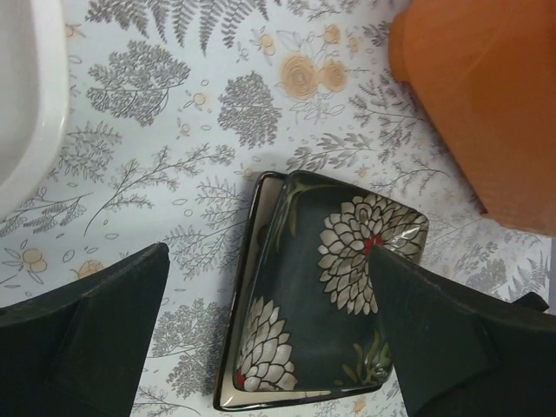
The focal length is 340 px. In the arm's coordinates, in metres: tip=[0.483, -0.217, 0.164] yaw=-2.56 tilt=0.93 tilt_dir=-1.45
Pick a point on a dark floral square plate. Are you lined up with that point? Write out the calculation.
Dark floral square plate: pixel (230, 399)
Going straight down, the gripper lands at: (178, 221)
Gap right in the picture ~ 0.038 m
Gap up in the picture ~ -0.154 m
Picture right, in the arm's axes = (cos(yaw), sin(yaw)) = (cos(-2.56), sin(-2.56)) = (-0.836, -0.549)
Picture up, in the arm's axes = (-sin(yaw), cos(yaw)) = (0.549, -0.836)
Move = gap right * picture right + gap up * picture up = 0.038 * (-0.836, -0.549) + (-0.154) * (0.549, -0.836) = (-0.116, 0.108) m
New position = tip + move = (0.483, -0.217) + (-0.116, 0.108) = (0.367, -0.109) m
Length of the move = sqrt((-0.116)**2 + 0.108**2) = 0.158 m
Lined up (within 0.02 m)? 0.158 >= 0.02, so no
